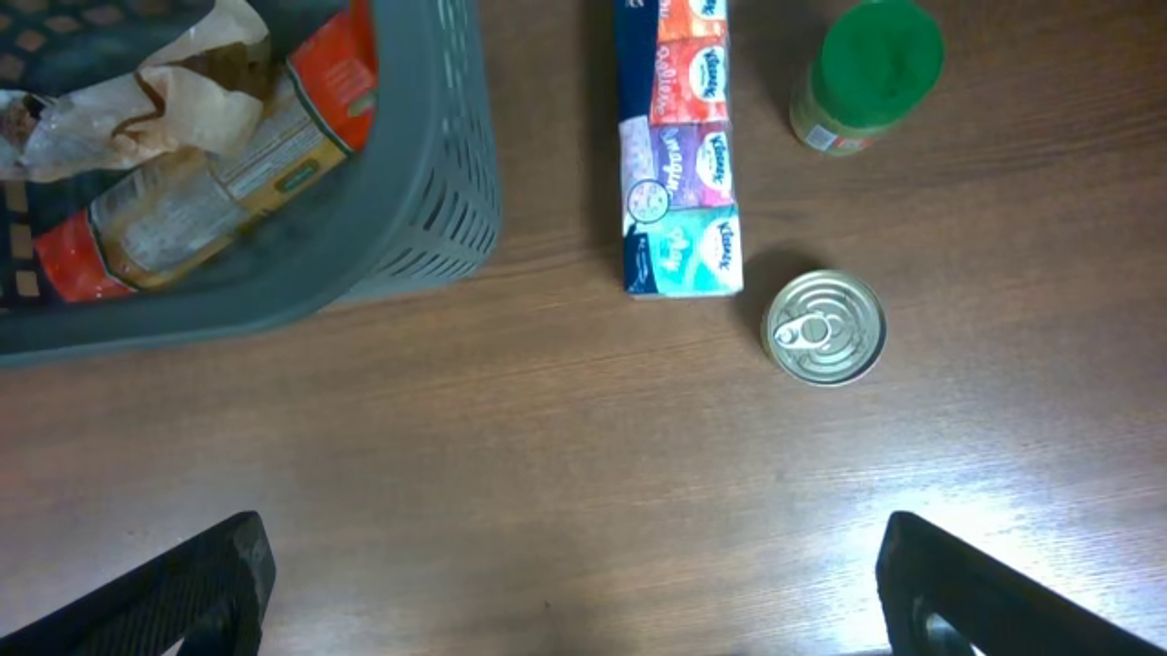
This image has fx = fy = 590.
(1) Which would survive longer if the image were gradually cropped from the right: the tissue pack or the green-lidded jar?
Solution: the tissue pack
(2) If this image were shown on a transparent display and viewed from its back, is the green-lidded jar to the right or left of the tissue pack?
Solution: left
